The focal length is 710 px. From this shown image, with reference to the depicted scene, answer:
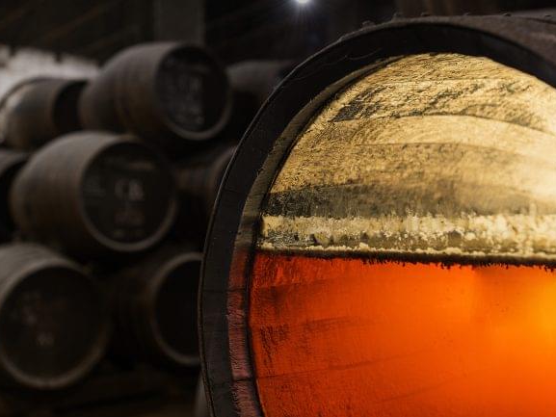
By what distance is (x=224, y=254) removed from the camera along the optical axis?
1.24 metres

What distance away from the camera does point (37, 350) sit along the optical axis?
374cm

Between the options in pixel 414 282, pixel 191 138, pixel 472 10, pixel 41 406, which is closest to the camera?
pixel 414 282

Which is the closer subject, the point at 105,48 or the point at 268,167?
the point at 268,167

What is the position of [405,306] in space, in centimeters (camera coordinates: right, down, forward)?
(25, 19, 142)

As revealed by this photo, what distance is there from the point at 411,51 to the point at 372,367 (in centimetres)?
67

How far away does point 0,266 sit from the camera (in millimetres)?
3843

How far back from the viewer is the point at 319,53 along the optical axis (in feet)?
3.48

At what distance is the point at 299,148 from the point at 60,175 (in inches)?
120

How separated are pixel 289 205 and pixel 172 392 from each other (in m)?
3.70

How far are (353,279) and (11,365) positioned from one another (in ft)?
9.23

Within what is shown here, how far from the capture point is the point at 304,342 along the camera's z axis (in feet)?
4.29

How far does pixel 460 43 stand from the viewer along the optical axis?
880 millimetres

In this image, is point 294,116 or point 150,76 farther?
point 150,76

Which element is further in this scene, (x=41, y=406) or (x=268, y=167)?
(x=41, y=406)

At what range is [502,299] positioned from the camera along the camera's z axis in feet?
4.81

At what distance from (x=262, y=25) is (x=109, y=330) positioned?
41.6 feet

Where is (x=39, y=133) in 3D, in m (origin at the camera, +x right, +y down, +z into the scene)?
(-1.88, -0.59, 5.57)

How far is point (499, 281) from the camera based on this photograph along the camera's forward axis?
1.46 metres

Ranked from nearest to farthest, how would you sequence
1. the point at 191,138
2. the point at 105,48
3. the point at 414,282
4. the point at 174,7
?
the point at 414,282, the point at 191,138, the point at 174,7, the point at 105,48

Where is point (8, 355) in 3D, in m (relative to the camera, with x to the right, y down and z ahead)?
(-1.40, 0.76, 3.65)

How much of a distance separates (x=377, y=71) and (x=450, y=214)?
0.40 meters

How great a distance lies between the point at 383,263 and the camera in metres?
1.37
